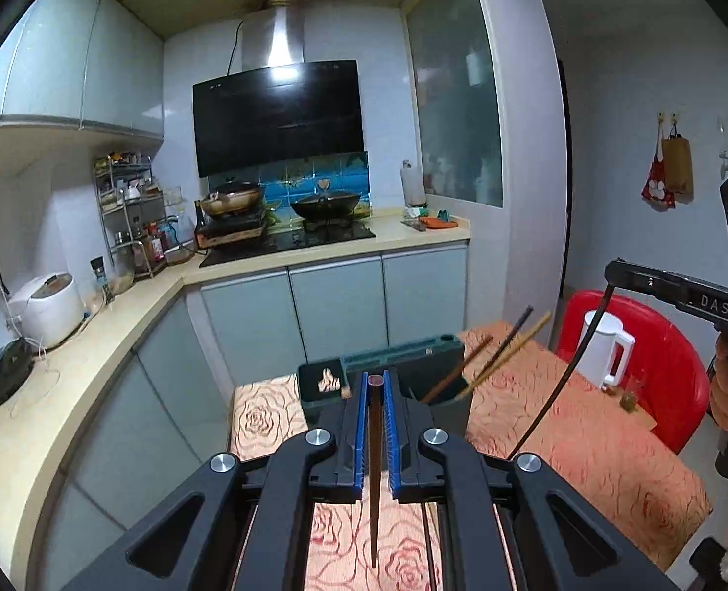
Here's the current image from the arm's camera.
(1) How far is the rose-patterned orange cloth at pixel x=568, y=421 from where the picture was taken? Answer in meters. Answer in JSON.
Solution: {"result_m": 0.391}
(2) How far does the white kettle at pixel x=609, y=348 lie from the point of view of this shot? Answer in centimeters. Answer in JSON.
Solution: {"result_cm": 63.9}
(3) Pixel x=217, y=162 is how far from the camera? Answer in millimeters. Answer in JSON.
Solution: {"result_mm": 1273}
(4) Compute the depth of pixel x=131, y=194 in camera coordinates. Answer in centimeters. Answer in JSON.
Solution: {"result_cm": 100.3}
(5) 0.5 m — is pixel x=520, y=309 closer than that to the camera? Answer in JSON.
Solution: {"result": false}
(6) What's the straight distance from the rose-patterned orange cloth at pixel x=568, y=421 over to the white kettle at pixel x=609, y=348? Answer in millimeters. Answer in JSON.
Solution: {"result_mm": 437}
